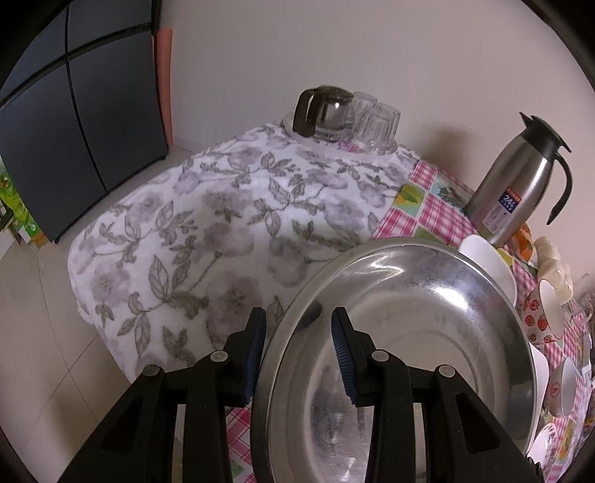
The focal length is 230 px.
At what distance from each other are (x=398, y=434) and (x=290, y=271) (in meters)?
0.205

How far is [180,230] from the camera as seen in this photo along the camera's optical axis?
25.5 centimetres

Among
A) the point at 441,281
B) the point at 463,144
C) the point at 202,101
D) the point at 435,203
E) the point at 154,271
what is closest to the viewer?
the point at 441,281

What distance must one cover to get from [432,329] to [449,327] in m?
0.018

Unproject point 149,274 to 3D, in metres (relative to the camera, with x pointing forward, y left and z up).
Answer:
(0.216, 0.164, -0.021)

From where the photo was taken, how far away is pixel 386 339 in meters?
0.139

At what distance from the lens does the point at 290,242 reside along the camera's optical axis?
0.264 m

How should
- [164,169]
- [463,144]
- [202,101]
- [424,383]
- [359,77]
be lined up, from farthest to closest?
[164,169]
[202,101]
[359,77]
[463,144]
[424,383]

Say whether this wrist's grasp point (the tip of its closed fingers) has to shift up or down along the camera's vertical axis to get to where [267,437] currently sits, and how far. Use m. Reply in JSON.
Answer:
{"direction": "down", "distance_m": 0.036}

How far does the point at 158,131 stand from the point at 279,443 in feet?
4.362

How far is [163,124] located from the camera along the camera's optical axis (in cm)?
97.4

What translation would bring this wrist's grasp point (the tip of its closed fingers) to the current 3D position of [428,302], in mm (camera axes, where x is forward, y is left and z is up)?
(23, -103, -2)

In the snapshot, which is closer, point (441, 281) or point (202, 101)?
point (441, 281)

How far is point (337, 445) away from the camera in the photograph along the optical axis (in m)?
0.098

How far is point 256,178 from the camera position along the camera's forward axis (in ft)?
1.068

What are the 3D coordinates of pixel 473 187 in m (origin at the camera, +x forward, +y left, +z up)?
(0.445, -0.464, 0.179)

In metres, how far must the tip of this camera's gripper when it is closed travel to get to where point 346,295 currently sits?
0.032

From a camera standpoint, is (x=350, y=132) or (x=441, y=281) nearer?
(x=441, y=281)

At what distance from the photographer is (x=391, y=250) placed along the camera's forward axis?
14.3cm

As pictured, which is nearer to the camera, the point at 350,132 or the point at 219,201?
the point at 219,201

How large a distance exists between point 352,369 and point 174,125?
1449mm

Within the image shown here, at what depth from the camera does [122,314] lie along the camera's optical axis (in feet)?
0.602

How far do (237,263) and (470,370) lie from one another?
249 mm

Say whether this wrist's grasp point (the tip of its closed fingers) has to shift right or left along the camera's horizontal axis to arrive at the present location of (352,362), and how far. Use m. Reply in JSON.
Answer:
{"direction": "right", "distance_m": 0.021}

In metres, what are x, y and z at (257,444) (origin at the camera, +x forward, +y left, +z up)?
(0.064, 0.015, -0.073)

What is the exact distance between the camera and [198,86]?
2.478ft

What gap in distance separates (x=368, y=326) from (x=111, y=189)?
1.302 meters
